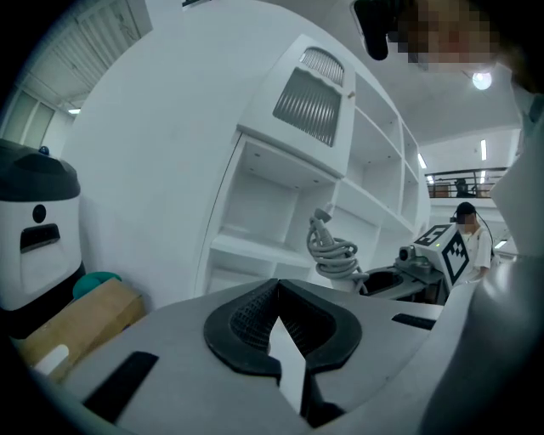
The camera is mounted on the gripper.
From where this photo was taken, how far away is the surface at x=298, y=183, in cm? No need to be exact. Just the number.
42
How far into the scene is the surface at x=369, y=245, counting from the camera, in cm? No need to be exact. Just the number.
73
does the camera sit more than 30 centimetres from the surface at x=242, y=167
yes
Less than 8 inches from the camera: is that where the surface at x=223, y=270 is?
no
